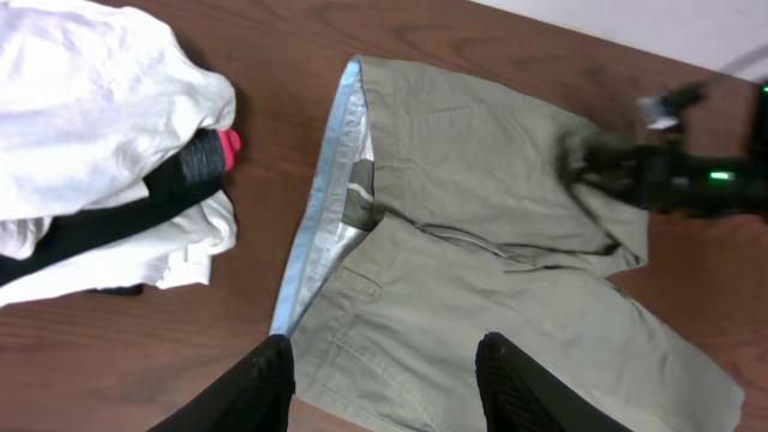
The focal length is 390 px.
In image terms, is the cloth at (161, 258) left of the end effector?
yes
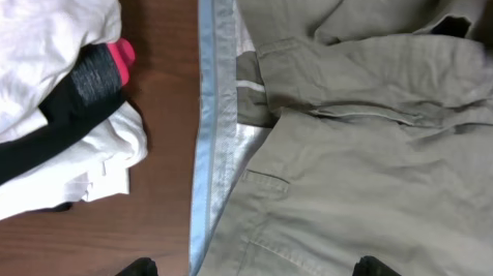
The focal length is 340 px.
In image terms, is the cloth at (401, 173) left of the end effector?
no
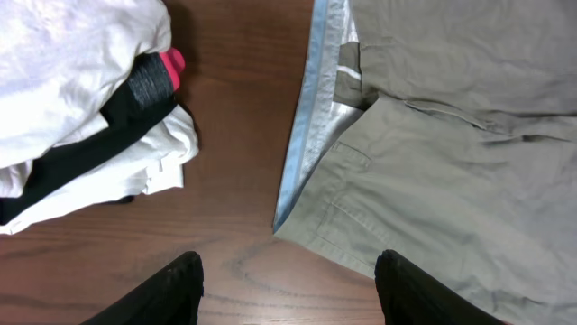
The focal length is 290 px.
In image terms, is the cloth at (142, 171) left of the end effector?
yes
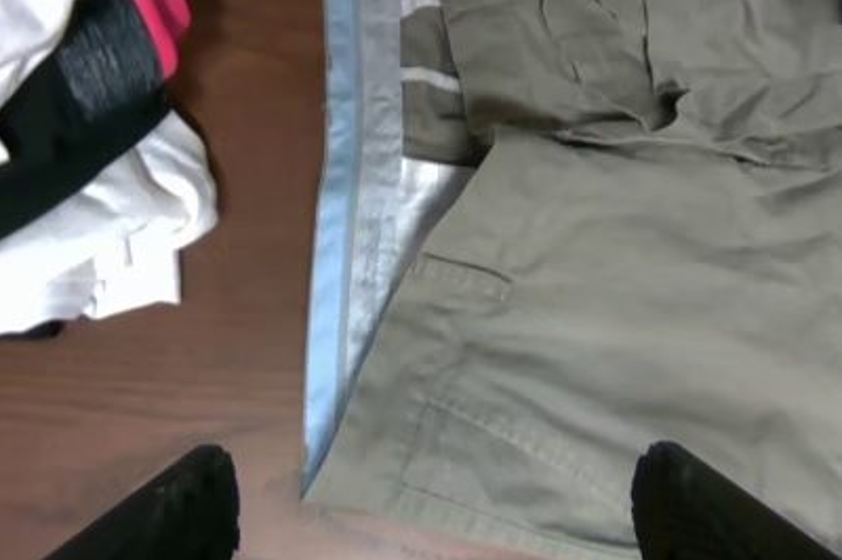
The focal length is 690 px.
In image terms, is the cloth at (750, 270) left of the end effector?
no
